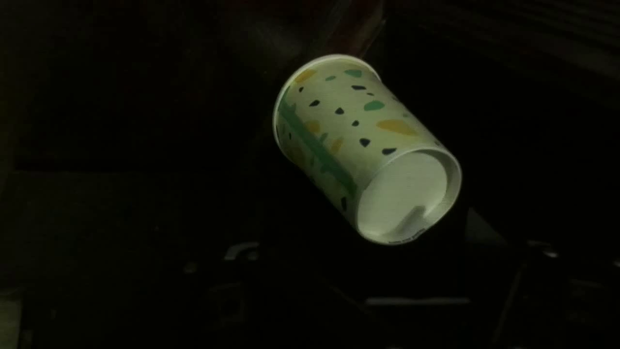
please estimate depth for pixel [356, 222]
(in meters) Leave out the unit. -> 0.175
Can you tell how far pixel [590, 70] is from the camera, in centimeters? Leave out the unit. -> 13.8
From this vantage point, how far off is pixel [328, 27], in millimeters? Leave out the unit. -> 233
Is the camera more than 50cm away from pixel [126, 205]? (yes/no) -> no
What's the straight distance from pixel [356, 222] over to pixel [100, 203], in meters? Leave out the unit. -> 0.146
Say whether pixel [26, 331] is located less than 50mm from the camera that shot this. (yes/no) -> no
